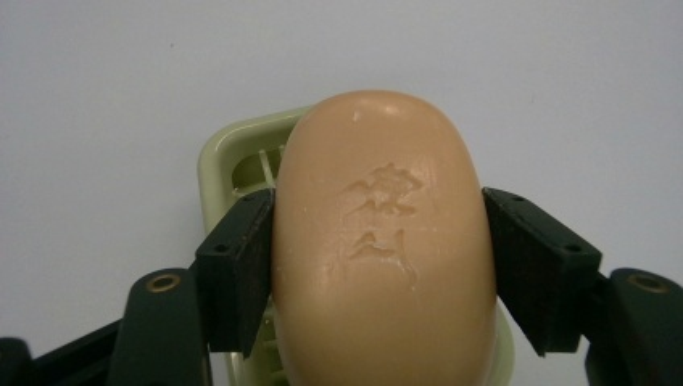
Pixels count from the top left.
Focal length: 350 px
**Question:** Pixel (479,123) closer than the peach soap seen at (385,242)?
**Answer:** No.

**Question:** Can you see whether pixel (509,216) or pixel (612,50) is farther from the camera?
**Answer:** Pixel (612,50).

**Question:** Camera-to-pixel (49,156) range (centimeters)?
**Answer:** About 17.3cm.

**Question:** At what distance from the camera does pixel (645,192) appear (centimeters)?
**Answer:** About 16.8cm.

